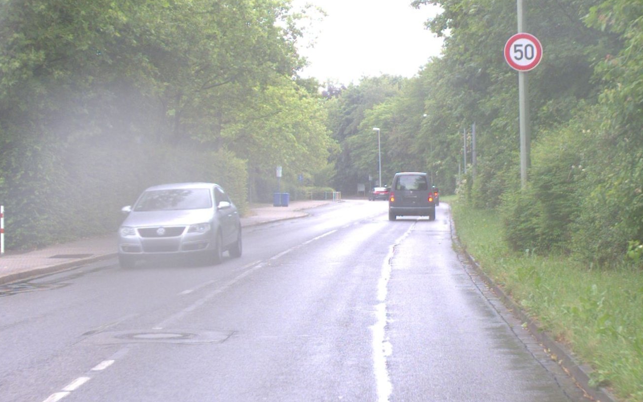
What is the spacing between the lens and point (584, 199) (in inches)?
871

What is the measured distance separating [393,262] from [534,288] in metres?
10.0

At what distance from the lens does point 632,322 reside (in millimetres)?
13599

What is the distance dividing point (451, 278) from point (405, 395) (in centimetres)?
1319

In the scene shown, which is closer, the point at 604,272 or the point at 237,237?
the point at 604,272

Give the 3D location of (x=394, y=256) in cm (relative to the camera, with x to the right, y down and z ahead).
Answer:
(114, 87, 2673)

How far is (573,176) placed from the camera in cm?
2233

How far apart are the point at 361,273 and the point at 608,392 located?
14803 mm

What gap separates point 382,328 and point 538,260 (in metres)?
5.90

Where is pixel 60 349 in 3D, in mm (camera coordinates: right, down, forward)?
(-2328, 1308, 15199)

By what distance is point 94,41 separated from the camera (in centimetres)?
3950

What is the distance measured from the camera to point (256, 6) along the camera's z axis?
5240 centimetres

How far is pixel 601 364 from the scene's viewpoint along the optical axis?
12.5m

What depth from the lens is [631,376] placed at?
36.7 ft

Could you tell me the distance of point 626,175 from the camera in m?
18.7

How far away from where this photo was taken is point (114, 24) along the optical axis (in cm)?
3698

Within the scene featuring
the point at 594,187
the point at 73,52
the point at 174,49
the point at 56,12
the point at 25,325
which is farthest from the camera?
the point at 174,49

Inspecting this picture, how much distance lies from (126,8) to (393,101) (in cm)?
1146

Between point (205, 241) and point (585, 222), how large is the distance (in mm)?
8655

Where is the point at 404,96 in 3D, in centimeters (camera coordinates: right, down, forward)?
(130, -163, 2657)

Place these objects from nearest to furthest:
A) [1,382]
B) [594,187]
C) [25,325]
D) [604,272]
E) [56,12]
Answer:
[1,382], [25,325], [604,272], [594,187], [56,12]

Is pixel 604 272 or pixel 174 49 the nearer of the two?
pixel 604 272

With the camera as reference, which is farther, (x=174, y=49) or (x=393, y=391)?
(x=174, y=49)
